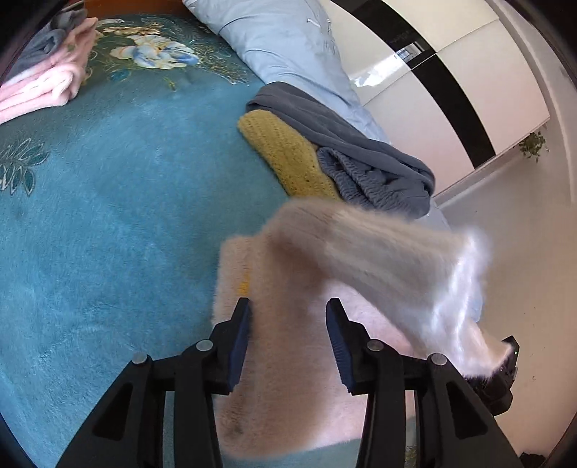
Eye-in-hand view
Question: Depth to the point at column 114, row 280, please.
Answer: The distance between the lens and the point at column 114, row 280 is 10.6 cm.

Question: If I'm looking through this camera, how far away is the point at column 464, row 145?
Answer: The z-distance from the camera to the point at column 464, row 145 is 121.9 cm.

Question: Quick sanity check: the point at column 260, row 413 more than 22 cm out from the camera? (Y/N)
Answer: N

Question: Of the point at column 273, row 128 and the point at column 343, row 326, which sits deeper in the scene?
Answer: Of the point at column 273, row 128 and the point at column 343, row 326, the one sitting further away is the point at column 273, row 128.

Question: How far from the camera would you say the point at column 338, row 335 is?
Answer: The distance from the camera to the point at column 338, row 335 is 9.1 cm.

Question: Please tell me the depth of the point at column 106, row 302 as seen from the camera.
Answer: Measured from the camera, the point at column 106, row 302 is 9.7 cm away.

